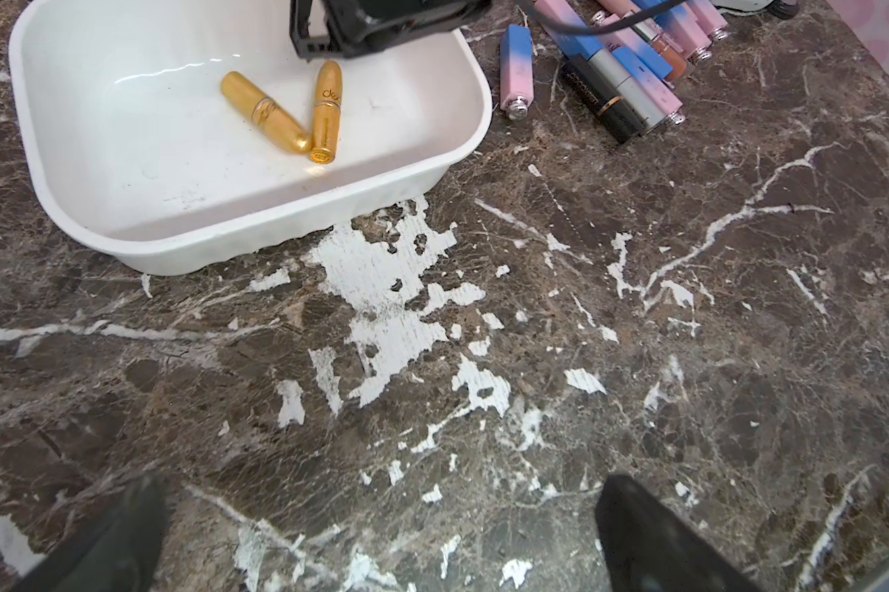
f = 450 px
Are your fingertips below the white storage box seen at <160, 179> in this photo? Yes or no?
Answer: Yes
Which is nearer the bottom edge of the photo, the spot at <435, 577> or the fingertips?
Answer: The spot at <435, 577>
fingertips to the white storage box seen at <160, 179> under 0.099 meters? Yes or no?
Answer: No
